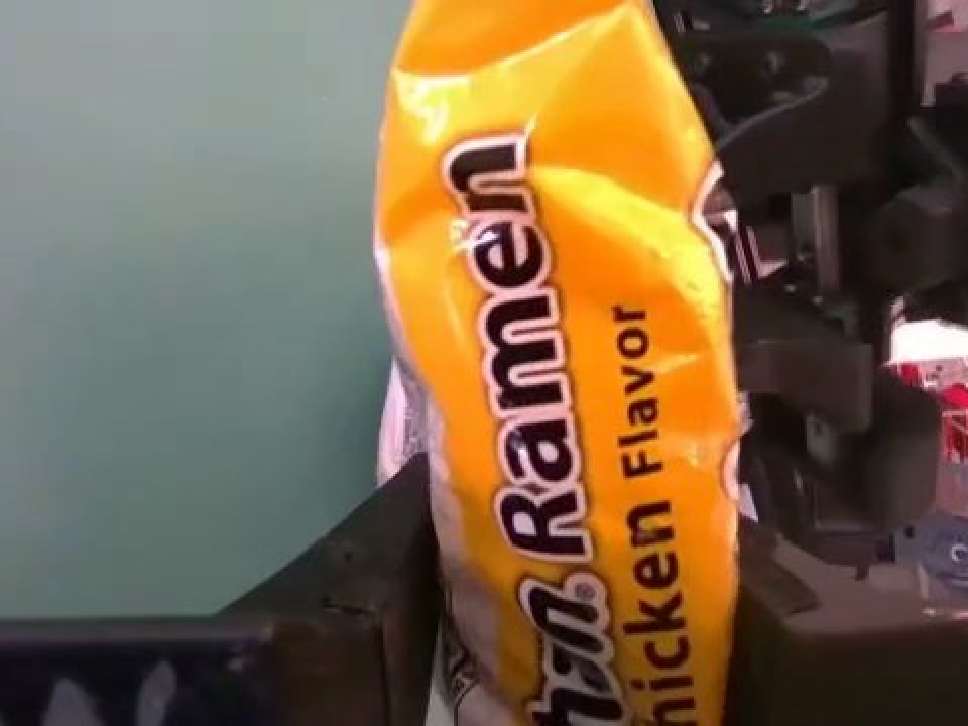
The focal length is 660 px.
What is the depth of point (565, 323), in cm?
6.1
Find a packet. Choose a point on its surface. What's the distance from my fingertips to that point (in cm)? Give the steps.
Where the fingertips would meet: pixel (534, 483), depth ≈ 11.0 cm
Packet: pixel (559, 364), depth ≈ 6.2 cm
Forward = object depth - fingertip depth = 6.2 - 11.0 = -4.8 cm
Right of the fingertips ≈ -0.2 cm
Down from the fingertips ≈ -2.0 cm
Distance = √(forward² + right² + down²) = √((-4.8)² + (-0.2)² + (-2.0)²) = 5.2 cm
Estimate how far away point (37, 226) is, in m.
0.087
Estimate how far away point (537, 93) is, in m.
0.059
